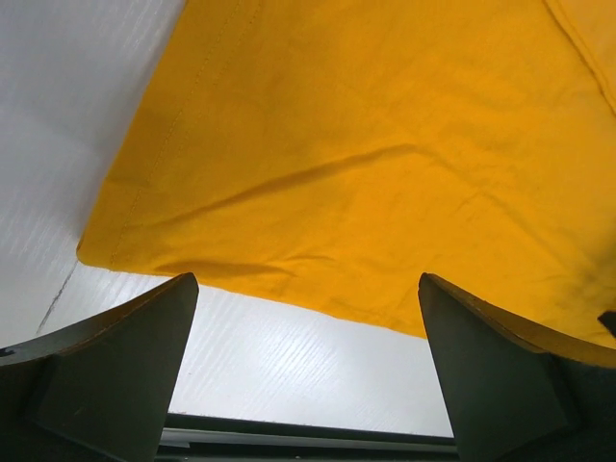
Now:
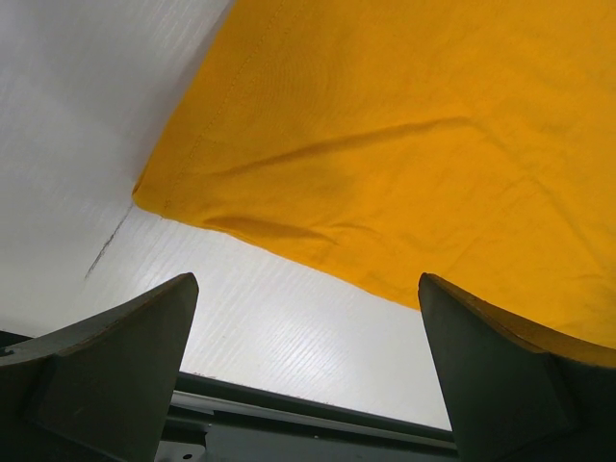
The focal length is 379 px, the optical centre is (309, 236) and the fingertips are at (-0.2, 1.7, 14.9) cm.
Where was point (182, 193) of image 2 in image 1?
[128, 246]
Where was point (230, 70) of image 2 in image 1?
[163, 124]
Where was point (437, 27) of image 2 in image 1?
[370, 64]
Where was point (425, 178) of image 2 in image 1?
[377, 205]
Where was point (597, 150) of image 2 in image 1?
[545, 162]
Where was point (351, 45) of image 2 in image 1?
[284, 89]
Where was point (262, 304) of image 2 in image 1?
[225, 339]
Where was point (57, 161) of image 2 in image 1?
out of view
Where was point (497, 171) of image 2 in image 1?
[449, 191]
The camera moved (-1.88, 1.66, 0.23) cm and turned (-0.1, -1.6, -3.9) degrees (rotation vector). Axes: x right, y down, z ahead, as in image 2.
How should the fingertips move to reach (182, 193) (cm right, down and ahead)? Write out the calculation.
Match in image 1: (128, 246)
Lens distortion: small
Without the rotation = (128, 246) rotated by (0.1, 1.6, 3.9) degrees = (141, 233)
Disparity in x = 141 − 182 = -41 px
Pixels from centre = 141 − 309 = -168 px
Depth = (focal length × move right − pixels from centre × move ahead) ÷ disparity = (379 × (-1.88) − (-168) × 0.23) ÷ (-41) = (-712.52 − (-38.64)) ÷ (-41) = -673.88 ÷ (-41) = 16.4 cm
Right of the camera = (x − centre x) × depth ÷ focal length = (182 − 309) × 16.4 ÷ 379 = -5.5 cm
Down from the camera = (y − centre y) × depth ÷ focal length = (193 − 236) × 16.4 ÷ 379 = -1.9 cm
From the fingertips = (right, down, depth) − fingertips = (-5.5, -1.9, 16.4) − (-0.2, 1.7, 14.9) = (-5.3, -3.6, 1.5) cm
Is that point where the fingertips would close? no
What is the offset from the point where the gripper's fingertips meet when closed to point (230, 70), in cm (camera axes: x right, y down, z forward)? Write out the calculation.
Match in image 1: (163, 124)
Lens distortion: small
Without the rotation = (163, 124) rotated by (0.1, 1.6, 3.9) degrees = (183, 115)
Disparity in x = 183 − 230 = -47 px
Pixels from centre = 183 − 309 = -126 px
Depth = (focal length × move right − pixels from centre × move ahead) ÷ disparity = (379 × (-1.88) − (-126) × 0.23) ÷ (-47) = (-712.52 − (-28.98)) ÷ (-47) = -683.54 ÷ (-47) = 14.5 cm
Right of the camera = (x − centre x) × depth ÷ focal length = (230 − 309) × 14.5 ÷ 379 = -3.0 cm
Down from the camera = (y − centre y) × depth ÷ focal length = (70 − 236) × 14.5 ÷ 379 = -6.4 cm
From the fingertips = (right, down, depth) − fingertips = (-3.0, -6.4, 14.5) − (-0.2, 1.7, 14.9) = (-2.8, -8.1, -0.4) cm
Is that point where the fingertips would close? no
